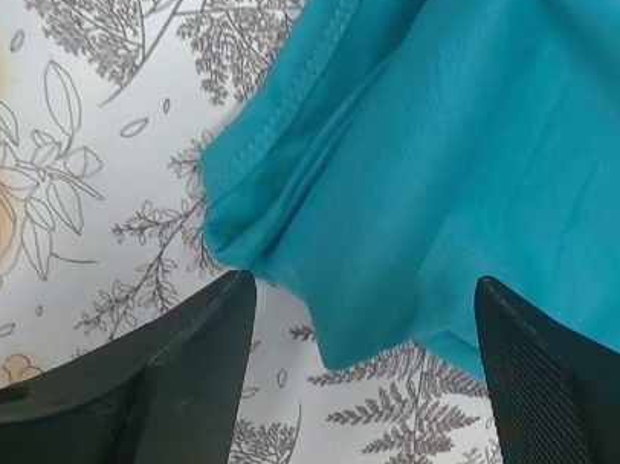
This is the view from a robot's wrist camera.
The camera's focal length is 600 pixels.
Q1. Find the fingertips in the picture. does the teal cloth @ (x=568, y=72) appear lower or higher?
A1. higher

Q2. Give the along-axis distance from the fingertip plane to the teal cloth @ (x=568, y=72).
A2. 5.9 cm

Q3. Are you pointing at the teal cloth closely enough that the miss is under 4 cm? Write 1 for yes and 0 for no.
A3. 0

